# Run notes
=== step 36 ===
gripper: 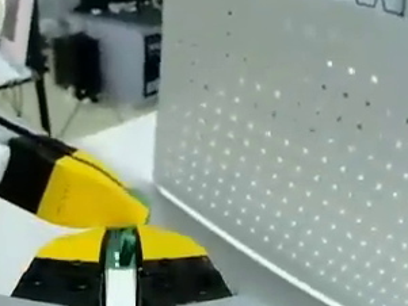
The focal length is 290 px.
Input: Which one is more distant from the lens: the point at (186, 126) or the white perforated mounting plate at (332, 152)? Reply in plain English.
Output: the point at (186, 126)
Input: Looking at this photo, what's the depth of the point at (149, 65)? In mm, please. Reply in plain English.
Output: It's about 2304 millimeters away.
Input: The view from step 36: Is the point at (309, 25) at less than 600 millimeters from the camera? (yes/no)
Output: yes
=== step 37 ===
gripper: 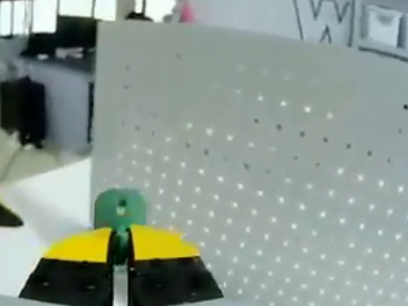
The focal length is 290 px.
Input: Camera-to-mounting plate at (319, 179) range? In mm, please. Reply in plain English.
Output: Somewhere near 288 millimeters.
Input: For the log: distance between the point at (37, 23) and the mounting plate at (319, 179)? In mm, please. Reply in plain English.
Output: roughly 5599 millimeters
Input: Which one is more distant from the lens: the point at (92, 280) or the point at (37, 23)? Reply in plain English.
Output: The point at (37, 23) is further away.
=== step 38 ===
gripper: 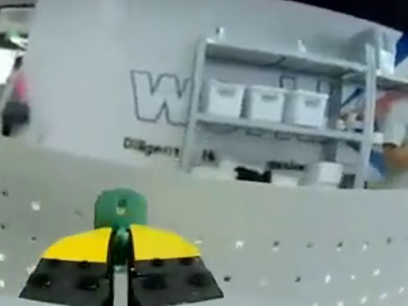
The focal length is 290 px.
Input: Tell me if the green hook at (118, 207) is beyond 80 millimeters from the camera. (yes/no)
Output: yes
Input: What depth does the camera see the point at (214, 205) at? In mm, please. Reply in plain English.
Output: I'd estimate 170 millimeters.
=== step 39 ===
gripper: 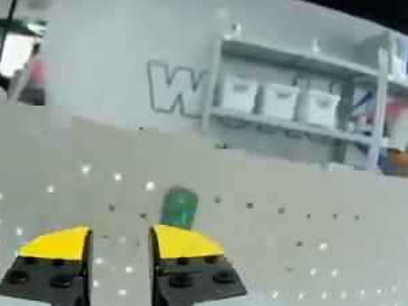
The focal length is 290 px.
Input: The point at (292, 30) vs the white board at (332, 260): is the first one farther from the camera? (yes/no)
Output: yes
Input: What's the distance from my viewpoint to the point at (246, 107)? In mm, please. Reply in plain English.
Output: Roughly 2107 millimeters.
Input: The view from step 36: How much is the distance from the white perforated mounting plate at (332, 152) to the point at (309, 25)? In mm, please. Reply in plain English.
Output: Close to 138 millimeters.
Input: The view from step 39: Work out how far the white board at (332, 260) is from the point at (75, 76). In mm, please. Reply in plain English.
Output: 2677 millimeters or so.
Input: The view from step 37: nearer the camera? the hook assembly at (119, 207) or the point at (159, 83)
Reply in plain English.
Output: The closer one is the hook assembly at (119, 207).
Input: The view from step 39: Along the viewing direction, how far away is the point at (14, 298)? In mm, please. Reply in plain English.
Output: It's about 53 millimeters away.
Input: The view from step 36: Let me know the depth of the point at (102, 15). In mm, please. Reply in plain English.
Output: Around 2368 millimeters.
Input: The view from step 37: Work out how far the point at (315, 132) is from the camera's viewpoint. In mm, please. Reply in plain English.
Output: Around 277 millimeters.
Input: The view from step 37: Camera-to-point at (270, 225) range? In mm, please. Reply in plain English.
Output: Estimated at 328 millimeters.
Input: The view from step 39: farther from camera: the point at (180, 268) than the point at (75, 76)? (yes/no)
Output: no
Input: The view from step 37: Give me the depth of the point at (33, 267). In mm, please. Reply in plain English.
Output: Estimated at 373 millimeters.
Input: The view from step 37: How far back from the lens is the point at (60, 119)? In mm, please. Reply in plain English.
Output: The point at (60, 119) sits about 2299 millimeters away.
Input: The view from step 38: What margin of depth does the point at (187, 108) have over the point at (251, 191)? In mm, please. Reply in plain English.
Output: Something like 2480 millimeters.
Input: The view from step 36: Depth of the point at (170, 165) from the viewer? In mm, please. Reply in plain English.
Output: Looks like 494 millimeters.
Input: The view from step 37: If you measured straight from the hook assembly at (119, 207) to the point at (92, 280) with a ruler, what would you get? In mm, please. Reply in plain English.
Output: About 58 millimeters, straight-line.
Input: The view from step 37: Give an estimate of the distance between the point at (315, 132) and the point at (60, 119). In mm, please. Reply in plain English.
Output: 2457 millimeters or so.
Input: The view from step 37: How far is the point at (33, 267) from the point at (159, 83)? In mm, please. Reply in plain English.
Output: About 344 millimeters, straight-line.
